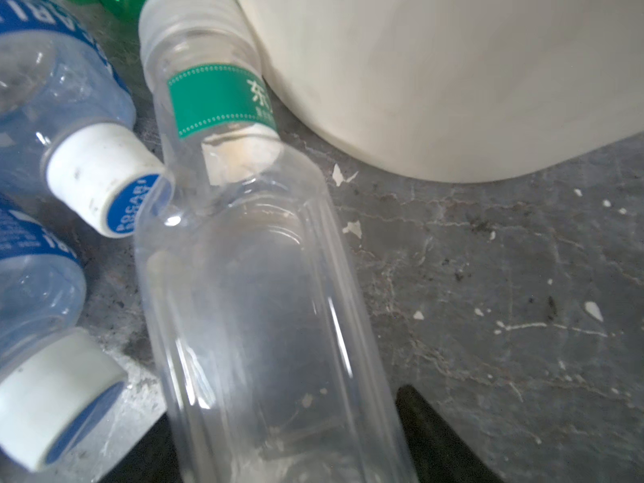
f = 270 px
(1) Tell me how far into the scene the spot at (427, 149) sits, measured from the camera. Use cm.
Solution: Approx. 9.9 centimeters
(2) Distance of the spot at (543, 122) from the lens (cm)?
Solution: Approx. 7.8 centimeters
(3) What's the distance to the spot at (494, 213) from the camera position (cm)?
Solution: Approx. 13.1 centimeters
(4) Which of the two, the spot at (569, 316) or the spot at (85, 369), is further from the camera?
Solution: The spot at (569, 316)
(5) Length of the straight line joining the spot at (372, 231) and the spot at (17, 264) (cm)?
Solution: Approx. 12.6 centimeters
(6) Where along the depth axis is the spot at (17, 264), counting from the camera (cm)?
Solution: Approx. 7.4 centimeters
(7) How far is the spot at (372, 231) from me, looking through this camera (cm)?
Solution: Approx. 12.6 centimeters
